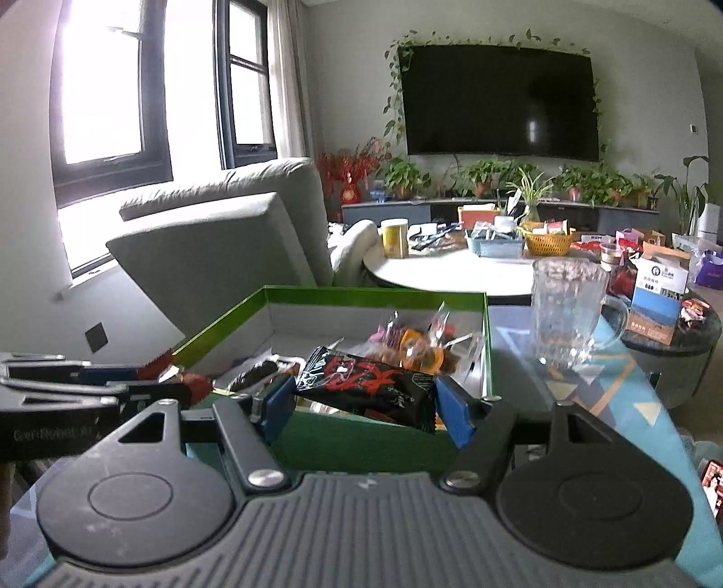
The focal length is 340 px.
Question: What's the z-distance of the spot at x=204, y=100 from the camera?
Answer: 1.539 m

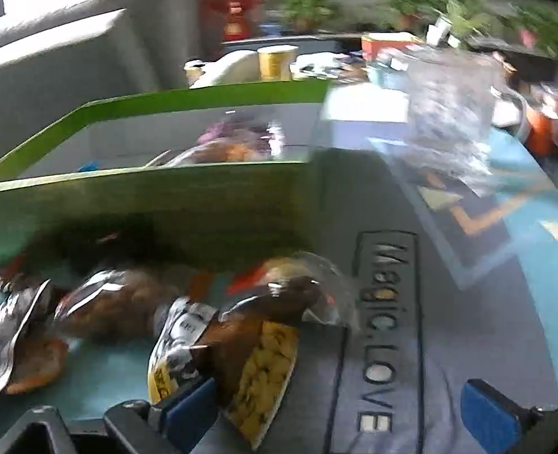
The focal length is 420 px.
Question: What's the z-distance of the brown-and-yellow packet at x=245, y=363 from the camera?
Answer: 0.158 m

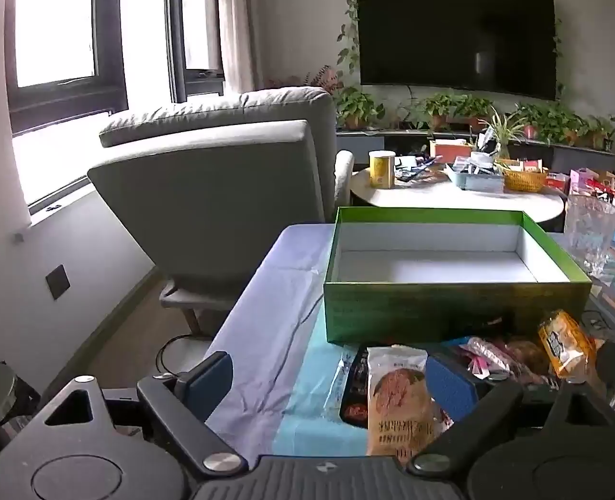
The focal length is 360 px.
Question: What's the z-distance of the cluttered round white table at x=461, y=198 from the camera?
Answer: 1.007 m

